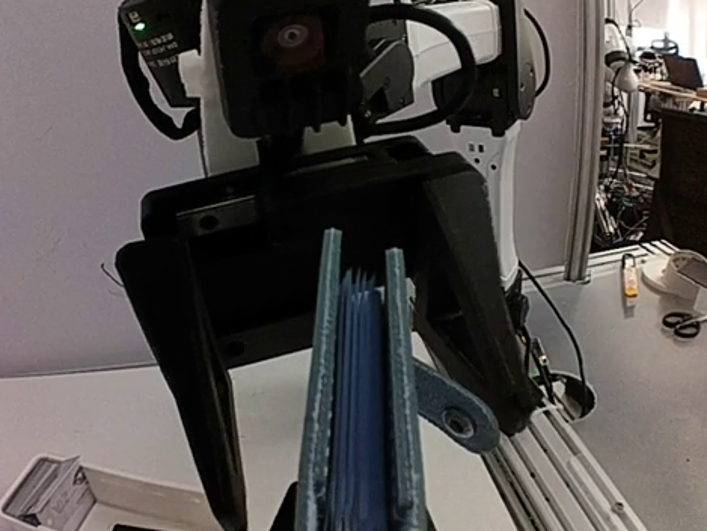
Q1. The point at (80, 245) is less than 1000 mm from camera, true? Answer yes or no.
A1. yes

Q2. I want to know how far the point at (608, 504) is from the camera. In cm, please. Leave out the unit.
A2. 45

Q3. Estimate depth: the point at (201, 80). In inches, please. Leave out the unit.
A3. 7

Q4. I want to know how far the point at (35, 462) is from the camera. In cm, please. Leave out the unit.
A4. 48

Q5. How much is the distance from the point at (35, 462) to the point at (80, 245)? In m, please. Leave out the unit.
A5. 0.33

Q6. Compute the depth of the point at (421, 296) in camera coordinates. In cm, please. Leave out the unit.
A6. 18

